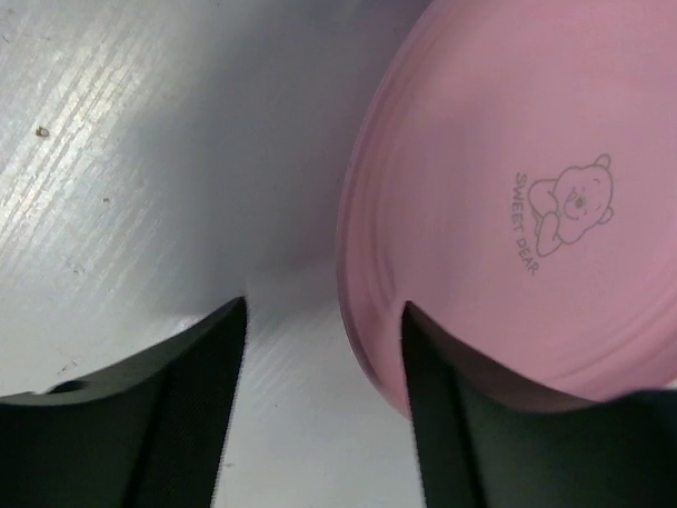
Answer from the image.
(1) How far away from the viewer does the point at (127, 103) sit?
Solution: 4.5 inches
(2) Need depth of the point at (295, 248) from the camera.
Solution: 5.7 inches
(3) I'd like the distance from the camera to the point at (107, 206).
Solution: 4.9 inches
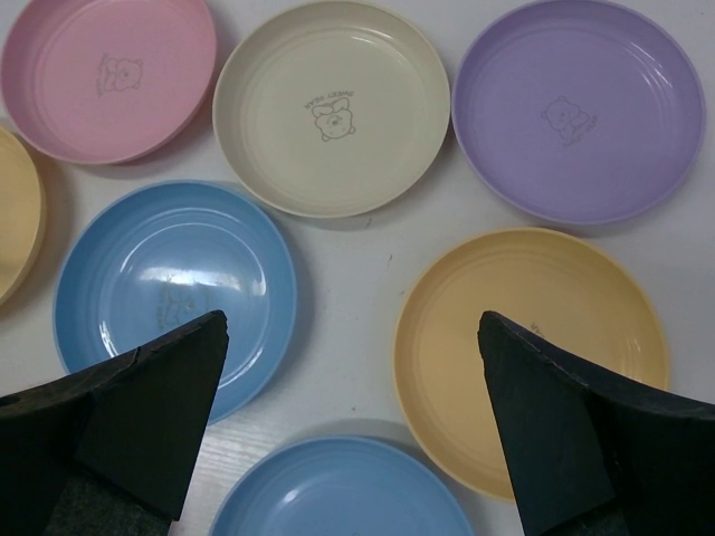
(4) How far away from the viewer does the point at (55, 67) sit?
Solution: 16.0 inches
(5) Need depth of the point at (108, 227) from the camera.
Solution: 14.3 inches
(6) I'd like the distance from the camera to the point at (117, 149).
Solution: 15.3 inches
